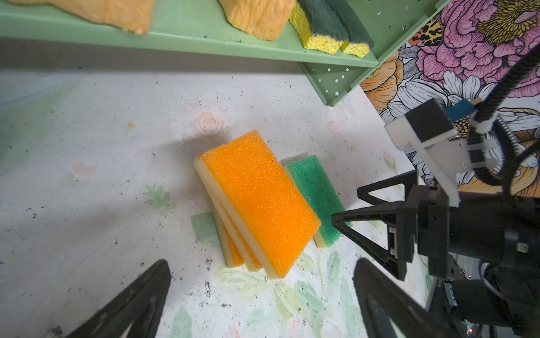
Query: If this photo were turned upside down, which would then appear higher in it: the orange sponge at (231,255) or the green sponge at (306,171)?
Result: the orange sponge
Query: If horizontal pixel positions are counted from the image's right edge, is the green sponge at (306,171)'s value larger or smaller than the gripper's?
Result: smaller
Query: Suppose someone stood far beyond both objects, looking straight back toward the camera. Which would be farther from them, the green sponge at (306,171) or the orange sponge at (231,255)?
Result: the orange sponge
